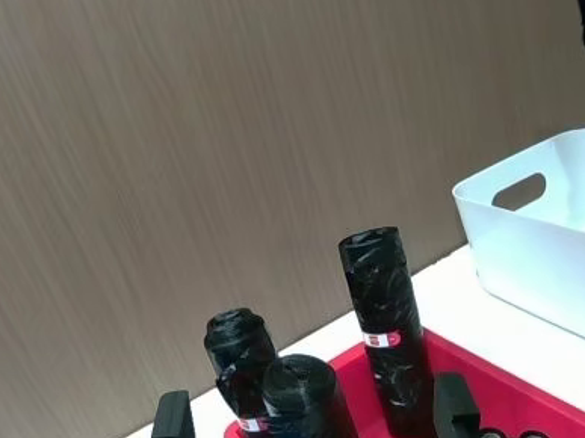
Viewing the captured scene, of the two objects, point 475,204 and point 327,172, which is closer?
point 475,204

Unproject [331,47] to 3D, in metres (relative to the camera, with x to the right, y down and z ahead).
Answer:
(0.039, -0.172, 0.595)

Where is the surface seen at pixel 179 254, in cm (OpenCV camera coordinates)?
(-10.8, 3.4, 56.7)

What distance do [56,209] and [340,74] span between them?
11.97 inches

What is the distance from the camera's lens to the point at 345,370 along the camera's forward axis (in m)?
0.468

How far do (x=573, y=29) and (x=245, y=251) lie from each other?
50.2cm

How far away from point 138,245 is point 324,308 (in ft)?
0.722

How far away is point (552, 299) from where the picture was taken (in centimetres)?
52.2

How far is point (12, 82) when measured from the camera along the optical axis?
1.557 ft

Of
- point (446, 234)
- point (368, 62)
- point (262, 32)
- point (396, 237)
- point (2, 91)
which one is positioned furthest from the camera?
point (446, 234)

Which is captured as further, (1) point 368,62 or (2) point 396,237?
(1) point 368,62

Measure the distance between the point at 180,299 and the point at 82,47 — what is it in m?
0.247

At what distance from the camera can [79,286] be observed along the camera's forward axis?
531 millimetres

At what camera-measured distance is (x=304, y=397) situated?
0.962ft

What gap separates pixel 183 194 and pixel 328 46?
0.207 meters

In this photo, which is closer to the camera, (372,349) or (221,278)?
(372,349)

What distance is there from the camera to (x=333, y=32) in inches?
23.32

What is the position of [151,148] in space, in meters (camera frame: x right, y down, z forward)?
(-0.127, -0.064, 0.536)

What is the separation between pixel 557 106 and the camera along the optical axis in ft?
2.479

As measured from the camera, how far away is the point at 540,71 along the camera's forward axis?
2.394 feet

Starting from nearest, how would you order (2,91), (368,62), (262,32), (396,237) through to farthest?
(396,237) < (2,91) < (262,32) < (368,62)

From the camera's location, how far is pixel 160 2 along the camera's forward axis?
513 mm

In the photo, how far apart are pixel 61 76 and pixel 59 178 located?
0.086 meters
